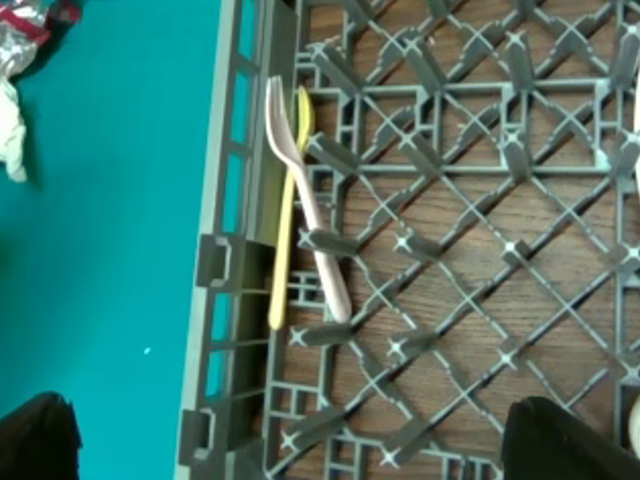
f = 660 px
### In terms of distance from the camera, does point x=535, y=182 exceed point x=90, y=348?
Nope

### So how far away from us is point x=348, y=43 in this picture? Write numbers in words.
Four hundred forty-one millimetres

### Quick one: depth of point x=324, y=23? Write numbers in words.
Four hundred fifty-four millimetres

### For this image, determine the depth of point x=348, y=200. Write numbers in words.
Four hundred thirty-five millimetres

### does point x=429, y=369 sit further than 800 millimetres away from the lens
Nope

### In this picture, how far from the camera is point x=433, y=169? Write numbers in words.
Four hundred three millimetres

